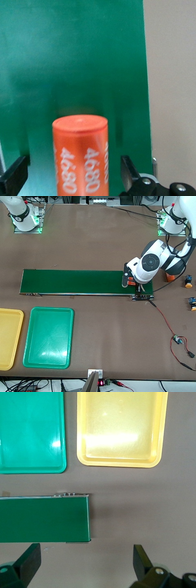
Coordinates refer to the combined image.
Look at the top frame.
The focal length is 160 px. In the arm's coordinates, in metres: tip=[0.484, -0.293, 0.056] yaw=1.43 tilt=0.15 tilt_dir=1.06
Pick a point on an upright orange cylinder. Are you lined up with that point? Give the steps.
Upright orange cylinder: pixel (80, 153)
Going straight down, the gripper lands at: (75, 159)
Offset right in the image ≈ 0.001 m
Offset up in the image ≈ 0.028 m
Image right, in the arm's axes = (cos(yaw), sin(yaw)) = (cos(1.43), sin(1.43)) = (0.140, 0.990)
Image up, in the arm's axes = (-sin(yaw), cos(yaw)) = (-0.990, 0.140)
Move = offset right * image right + offset up * image up = 0.001 * (0.140, 0.990) + 0.028 * (-0.990, 0.140) = (-0.028, 0.005) m
Target = tip + move = (0.484, -0.293) + (-0.028, 0.005) = (0.456, -0.288) m
Distance to move = sqrt((-0.028)^2 + 0.005^2) = 0.028 m
Lined up (within 0.02 m)? 0.028 >= 0.02, so no
